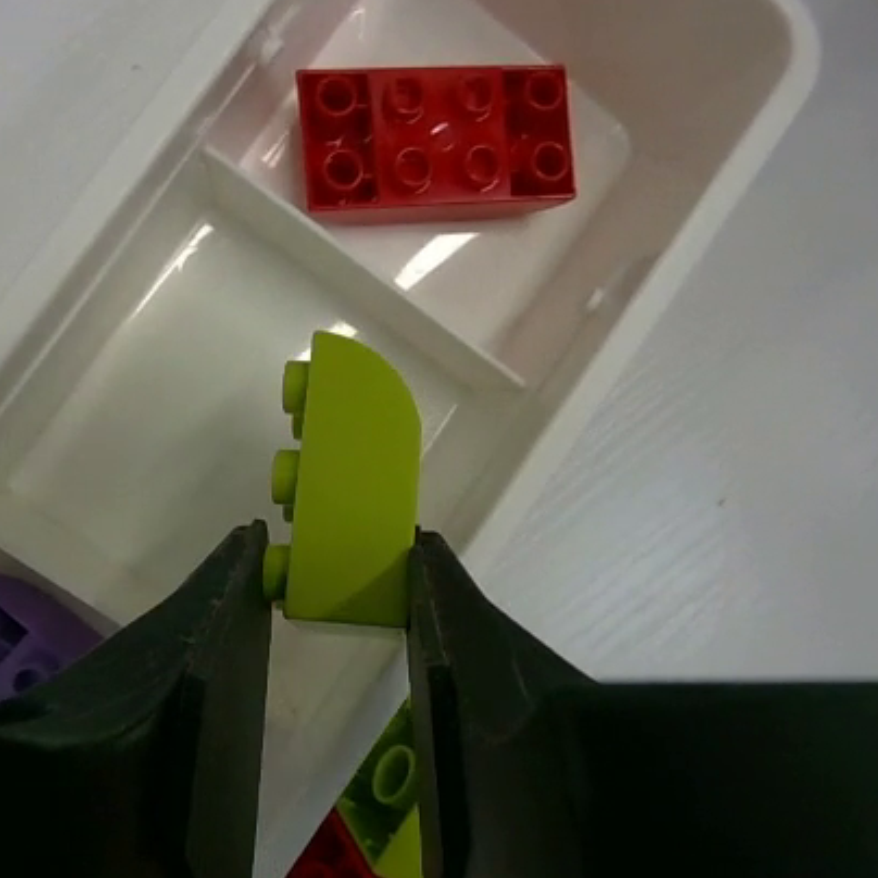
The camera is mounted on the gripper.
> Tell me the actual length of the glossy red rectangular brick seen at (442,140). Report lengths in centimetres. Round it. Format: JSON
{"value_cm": 6}
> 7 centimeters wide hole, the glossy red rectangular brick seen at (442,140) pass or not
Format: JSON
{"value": true}
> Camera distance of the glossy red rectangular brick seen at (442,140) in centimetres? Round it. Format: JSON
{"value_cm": 19}
